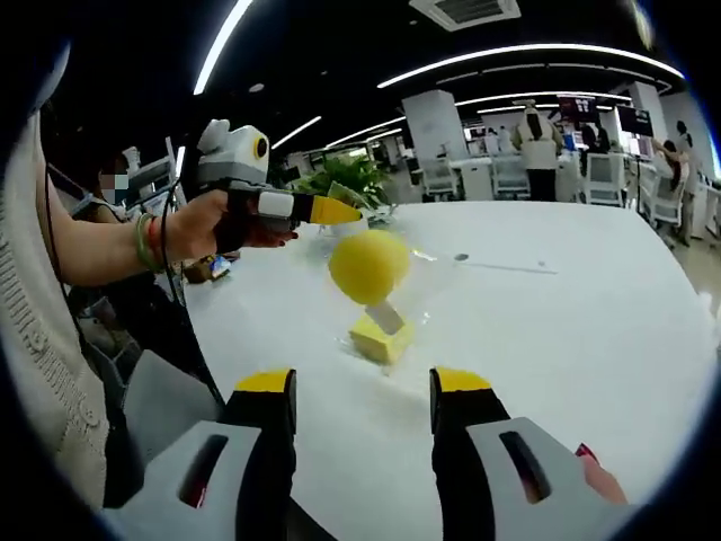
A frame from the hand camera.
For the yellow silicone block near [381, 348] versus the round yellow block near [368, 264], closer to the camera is the round yellow block.
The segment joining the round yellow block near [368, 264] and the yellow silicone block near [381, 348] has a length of 16.6 cm.
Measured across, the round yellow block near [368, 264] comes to 6.8 cm.
